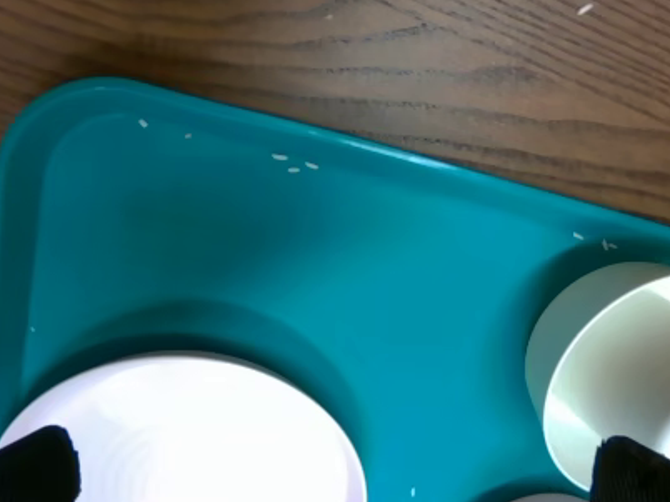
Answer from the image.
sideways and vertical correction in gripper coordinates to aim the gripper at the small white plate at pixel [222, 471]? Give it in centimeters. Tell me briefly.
Go 6.0 cm to the left and 15.2 cm down.
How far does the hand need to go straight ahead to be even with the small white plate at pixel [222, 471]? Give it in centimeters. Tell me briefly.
Approx. 13.8 cm.
